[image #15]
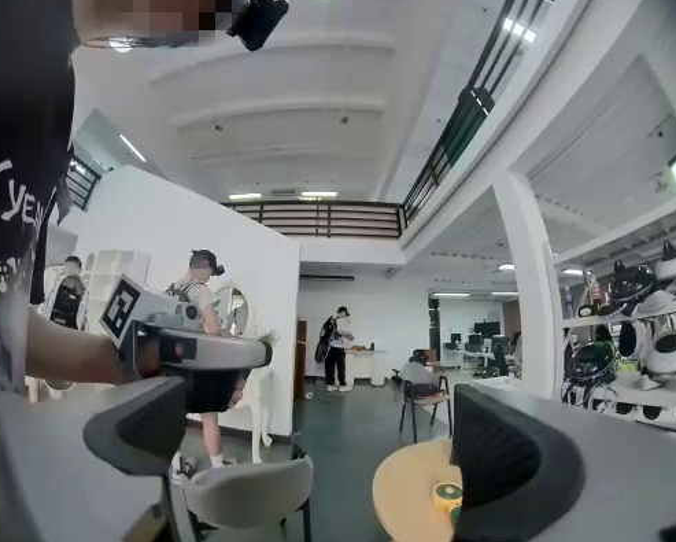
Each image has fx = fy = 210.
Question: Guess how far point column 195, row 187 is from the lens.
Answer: Around 6.10 m

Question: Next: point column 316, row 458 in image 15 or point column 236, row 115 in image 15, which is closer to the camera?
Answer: Point column 316, row 458 in image 15

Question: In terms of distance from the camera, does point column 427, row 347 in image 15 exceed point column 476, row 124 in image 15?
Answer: Yes

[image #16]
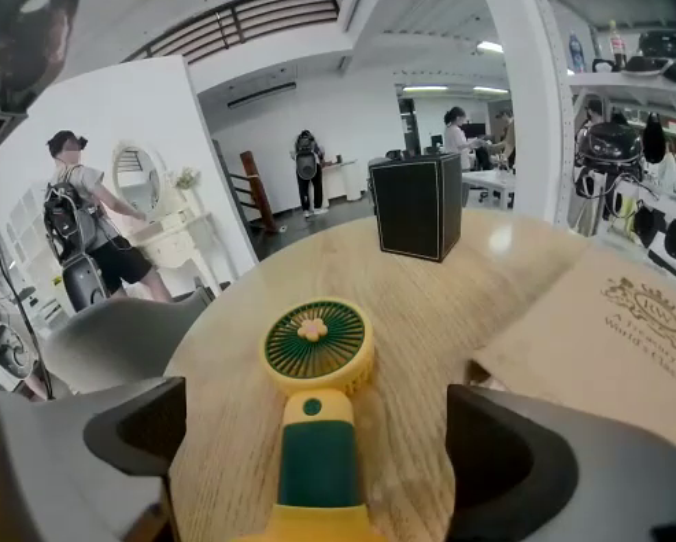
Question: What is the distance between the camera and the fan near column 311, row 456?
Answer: Around 0.07 m

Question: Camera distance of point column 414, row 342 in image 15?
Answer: Around 4.50 m

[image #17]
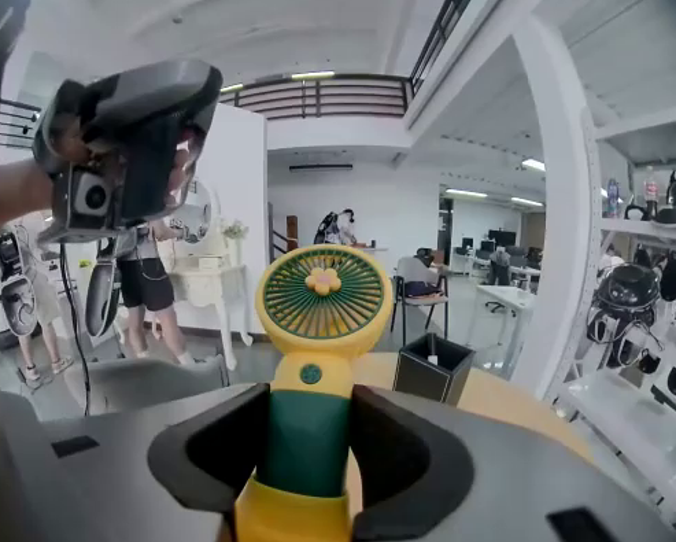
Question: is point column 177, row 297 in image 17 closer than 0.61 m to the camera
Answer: No

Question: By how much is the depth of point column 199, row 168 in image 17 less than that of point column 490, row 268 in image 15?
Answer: 2.41 m

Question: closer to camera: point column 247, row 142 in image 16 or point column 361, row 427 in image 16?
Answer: Point column 361, row 427 in image 16

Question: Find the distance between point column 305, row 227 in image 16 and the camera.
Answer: Around 3.18 m

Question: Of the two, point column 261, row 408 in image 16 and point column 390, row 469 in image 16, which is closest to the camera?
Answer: Point column 390, row 469 in image 16

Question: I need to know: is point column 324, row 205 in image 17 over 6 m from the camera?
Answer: No

